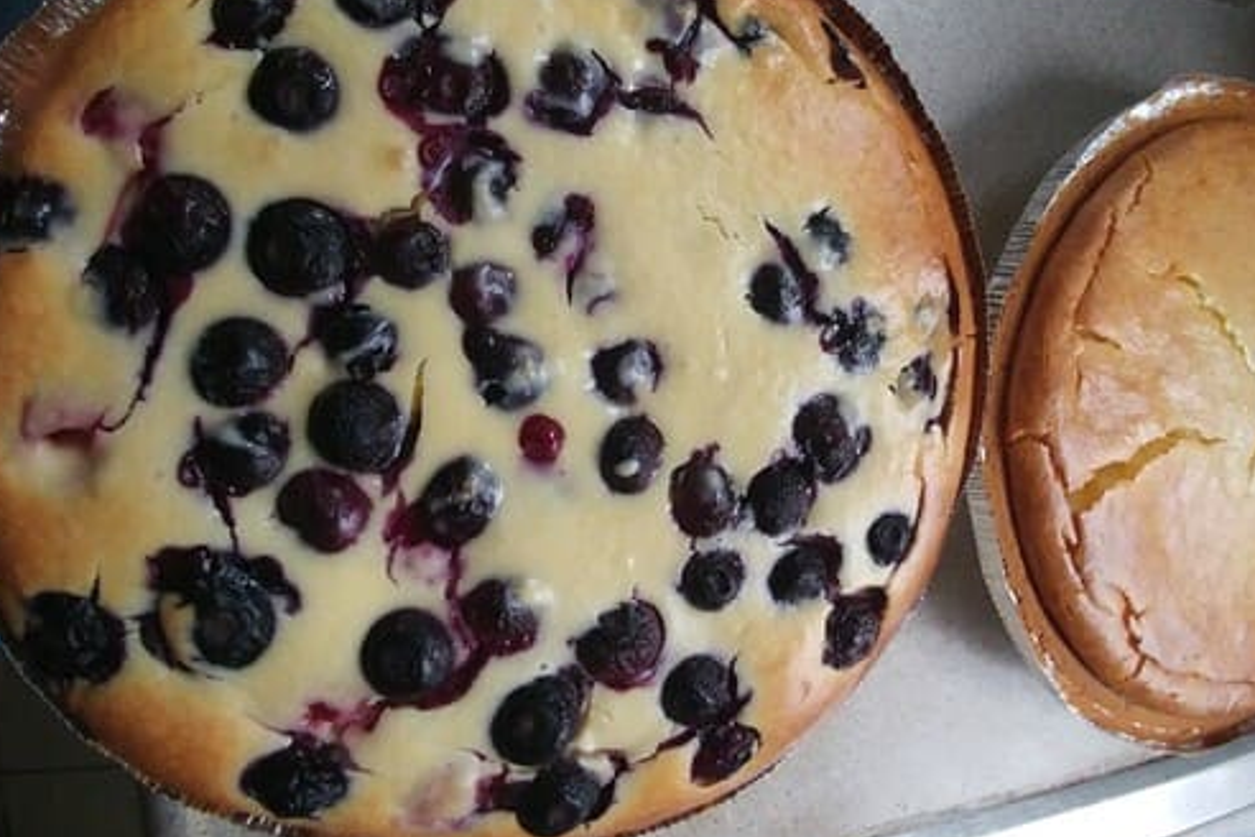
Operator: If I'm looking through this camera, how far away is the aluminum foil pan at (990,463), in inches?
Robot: 21.9in
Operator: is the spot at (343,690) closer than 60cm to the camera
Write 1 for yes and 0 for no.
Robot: 1
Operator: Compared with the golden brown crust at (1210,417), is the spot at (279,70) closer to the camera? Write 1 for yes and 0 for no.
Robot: 1
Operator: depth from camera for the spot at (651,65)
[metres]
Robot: 0.486m
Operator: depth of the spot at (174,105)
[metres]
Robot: 0.454m
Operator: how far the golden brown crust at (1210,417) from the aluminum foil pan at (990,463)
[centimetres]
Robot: 6.7cm
